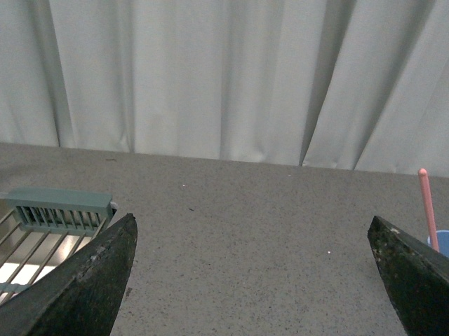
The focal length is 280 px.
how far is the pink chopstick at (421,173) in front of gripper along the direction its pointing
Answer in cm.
The pink chopstick at (421,173) is 16.4 cm ahead.

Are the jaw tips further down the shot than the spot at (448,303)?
No.

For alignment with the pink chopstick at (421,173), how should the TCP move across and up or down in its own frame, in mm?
Move the gripper 191 mm right and 74 mm down.

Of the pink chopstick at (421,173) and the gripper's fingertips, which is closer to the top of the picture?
The pink chopstick at (421,173) is closer to the top edge than the gripper's fingertips.

